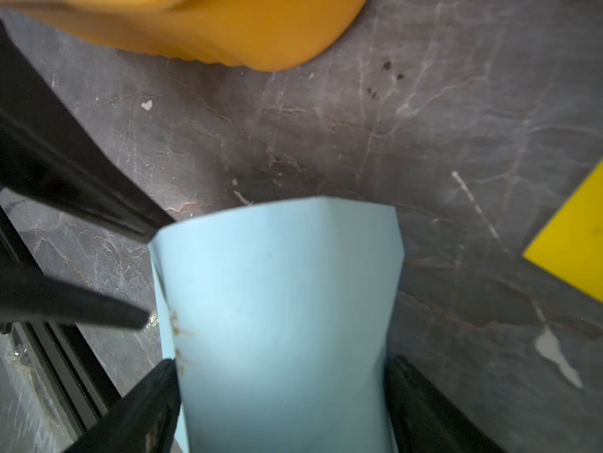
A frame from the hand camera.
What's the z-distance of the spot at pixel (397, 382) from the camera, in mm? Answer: It's roughly 86 mm from the lens.
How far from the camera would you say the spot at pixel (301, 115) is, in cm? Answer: Roughly 11.3 cm from the viewpoint.
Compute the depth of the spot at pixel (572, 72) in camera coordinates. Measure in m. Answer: Around 0.078 m.
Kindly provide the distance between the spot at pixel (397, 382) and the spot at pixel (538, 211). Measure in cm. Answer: approx 6.6 cm
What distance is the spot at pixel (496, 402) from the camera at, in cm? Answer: It's roughly 8.7 cm from the lens.
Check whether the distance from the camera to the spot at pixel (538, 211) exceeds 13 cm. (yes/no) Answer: No.
